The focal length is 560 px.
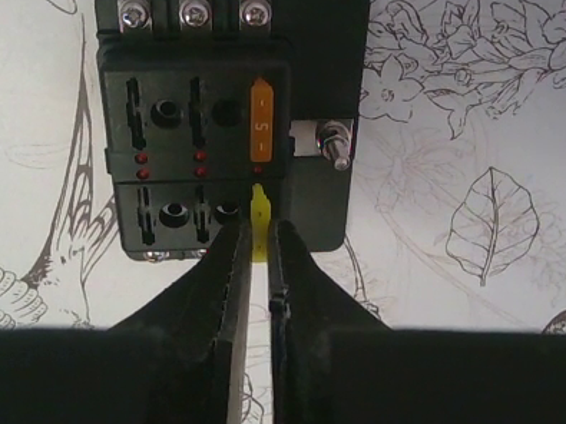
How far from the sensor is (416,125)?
17.2 cm

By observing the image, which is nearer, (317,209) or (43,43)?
(43,43)

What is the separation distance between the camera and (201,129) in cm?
13.9

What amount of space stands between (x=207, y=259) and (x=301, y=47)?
0.215ft

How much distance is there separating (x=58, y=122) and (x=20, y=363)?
0.447 ft

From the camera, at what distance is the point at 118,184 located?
0.477ft

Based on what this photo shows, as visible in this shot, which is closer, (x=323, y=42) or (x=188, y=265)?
(x=323, y=42)

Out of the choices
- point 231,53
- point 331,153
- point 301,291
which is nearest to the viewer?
point 301,291

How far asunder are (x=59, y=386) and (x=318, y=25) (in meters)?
0.13

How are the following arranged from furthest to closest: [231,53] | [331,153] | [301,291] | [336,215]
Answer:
[336,215], [331,153], [231,53], [301,291]

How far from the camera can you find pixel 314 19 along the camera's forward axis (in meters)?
0.14

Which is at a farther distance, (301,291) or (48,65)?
(48,65)

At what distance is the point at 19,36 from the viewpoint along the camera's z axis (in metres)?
0.14

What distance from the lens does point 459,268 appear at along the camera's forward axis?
0.21 metres

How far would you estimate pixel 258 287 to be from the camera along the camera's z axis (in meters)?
0.20

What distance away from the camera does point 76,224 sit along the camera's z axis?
0.18 meters

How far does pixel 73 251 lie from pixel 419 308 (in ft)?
0.41

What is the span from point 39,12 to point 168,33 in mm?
35

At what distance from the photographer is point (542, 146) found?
0.18 m

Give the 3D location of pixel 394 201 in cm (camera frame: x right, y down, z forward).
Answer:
(3.7, -0.4, 18.6)

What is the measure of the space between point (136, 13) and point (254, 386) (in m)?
0.15

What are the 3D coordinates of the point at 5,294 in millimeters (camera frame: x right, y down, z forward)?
(-93, 27, 188)

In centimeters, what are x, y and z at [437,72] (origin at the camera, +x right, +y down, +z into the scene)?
(4.5, -4.1, 16.2)
